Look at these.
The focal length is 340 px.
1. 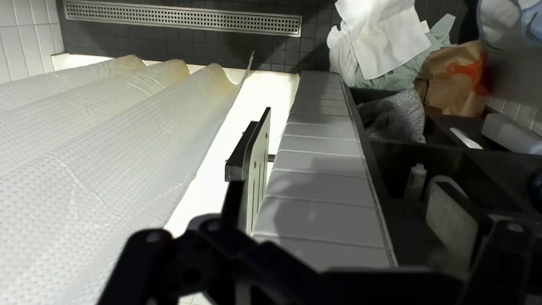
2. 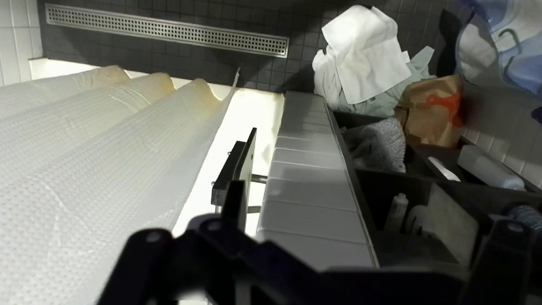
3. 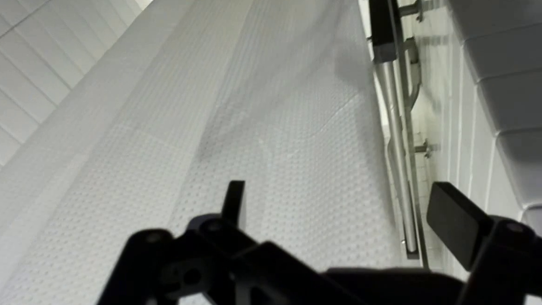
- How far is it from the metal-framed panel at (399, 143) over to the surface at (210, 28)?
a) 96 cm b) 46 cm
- b
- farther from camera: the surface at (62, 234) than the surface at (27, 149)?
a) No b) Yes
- a
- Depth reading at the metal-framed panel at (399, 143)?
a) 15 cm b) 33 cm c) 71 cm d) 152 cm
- c
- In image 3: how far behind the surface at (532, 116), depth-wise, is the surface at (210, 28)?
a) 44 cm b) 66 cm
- a
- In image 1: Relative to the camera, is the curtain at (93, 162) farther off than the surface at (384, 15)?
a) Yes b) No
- b
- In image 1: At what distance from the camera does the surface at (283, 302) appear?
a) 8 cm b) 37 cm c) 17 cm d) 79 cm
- a
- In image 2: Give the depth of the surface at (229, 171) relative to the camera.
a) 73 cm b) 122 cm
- a
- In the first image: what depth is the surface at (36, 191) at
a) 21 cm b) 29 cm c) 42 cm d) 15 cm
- c
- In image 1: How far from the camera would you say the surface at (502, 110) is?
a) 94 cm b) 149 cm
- a
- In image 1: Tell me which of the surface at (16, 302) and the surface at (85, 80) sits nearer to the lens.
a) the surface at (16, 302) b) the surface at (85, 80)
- a
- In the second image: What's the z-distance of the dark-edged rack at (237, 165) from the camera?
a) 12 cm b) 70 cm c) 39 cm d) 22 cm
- b
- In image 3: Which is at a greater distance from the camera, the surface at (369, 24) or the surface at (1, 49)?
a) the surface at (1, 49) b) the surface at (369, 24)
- a
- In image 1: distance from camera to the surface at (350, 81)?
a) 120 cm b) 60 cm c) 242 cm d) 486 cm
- a
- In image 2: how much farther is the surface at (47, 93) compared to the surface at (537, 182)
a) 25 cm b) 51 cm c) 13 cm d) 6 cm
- c
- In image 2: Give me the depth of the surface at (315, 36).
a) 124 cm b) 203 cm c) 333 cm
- a
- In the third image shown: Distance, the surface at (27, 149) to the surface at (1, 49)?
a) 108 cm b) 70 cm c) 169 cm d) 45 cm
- d
